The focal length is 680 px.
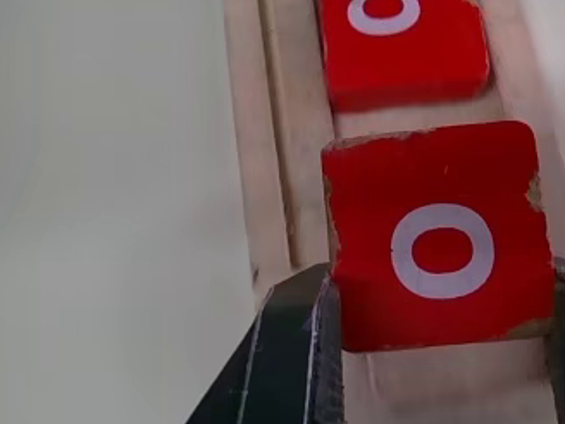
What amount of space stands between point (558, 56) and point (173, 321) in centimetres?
9.2

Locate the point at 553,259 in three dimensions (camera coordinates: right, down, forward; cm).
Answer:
(4.0, 0.7, 9.5)

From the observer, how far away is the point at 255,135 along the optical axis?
0.438 feet

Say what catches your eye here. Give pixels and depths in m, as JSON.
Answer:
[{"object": "wooden tray", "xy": [248, 80], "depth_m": 0.138}]

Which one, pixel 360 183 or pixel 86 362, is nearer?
pixel 360 183

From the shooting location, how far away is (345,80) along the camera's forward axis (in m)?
0.127

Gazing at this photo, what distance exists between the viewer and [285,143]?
5.18 inches

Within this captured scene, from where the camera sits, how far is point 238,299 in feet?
0.415

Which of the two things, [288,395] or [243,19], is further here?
[243,19]

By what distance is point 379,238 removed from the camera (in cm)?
9.4

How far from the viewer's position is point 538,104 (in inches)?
4.94

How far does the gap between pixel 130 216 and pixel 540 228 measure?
7.9 cm

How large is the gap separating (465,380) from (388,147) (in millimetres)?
41

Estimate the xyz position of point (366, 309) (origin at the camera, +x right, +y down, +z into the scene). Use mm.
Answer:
(12, 13, 93)

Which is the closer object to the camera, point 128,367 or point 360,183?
point 360,183

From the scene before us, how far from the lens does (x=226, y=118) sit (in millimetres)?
140

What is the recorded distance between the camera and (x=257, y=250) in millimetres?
126

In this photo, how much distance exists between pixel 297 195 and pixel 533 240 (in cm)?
4.9
